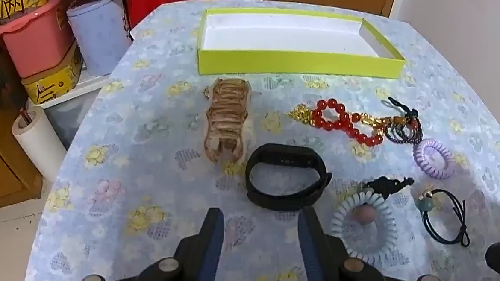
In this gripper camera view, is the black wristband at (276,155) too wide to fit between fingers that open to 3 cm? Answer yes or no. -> yes
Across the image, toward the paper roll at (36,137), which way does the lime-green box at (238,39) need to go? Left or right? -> left
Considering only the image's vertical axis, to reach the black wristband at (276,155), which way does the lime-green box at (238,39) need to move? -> down
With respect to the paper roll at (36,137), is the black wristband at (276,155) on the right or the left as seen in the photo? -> right
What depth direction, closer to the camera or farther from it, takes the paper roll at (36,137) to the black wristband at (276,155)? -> closer
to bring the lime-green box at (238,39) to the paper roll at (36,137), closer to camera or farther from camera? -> farther
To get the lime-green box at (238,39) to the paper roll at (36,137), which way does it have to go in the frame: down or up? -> down
